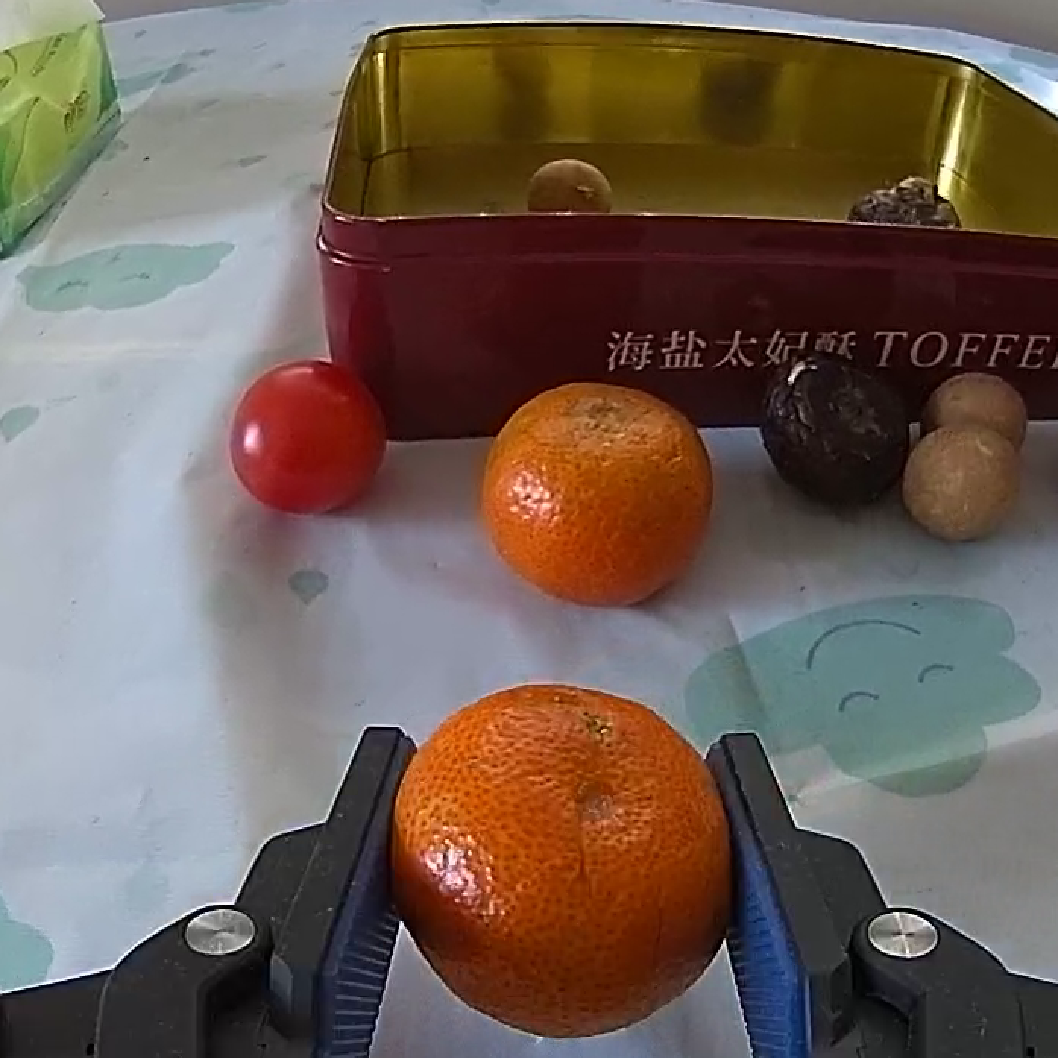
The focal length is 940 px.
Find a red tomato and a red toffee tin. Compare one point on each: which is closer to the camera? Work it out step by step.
Red tomato: at (307, 437), depth ≈ 17.1 cm
Red toffee tin: at (767, 336), depth ≈ 19.7 cm
Compare the depths: 17.1 < 19.7
Closer to the camera: red tomato
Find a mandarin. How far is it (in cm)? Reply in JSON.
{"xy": [562, 859], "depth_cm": 8.9}
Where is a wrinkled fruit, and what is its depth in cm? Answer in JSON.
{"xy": [903, 202], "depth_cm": 26.3}
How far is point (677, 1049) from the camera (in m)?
0.110
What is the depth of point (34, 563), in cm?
17.0
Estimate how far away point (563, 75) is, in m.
0.318
